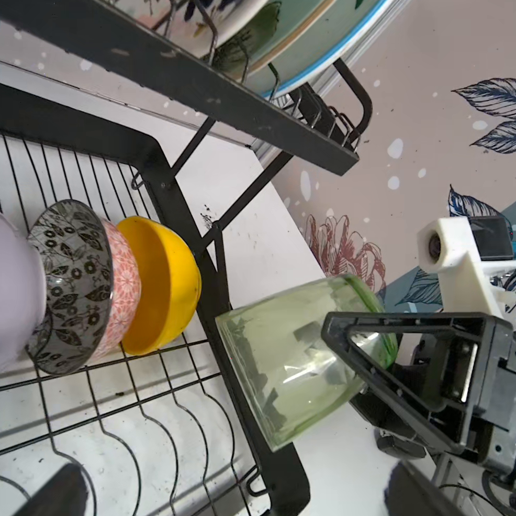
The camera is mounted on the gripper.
Would it be wrong to say the part of the patterned bowl @ <67, 235> is in the left half of the picture?
Answer: no
Suppose the arm on whichever side of the frame is closer handles the patterned bowl @ <67, 235>. Is that the right-side arm?
Answer: no
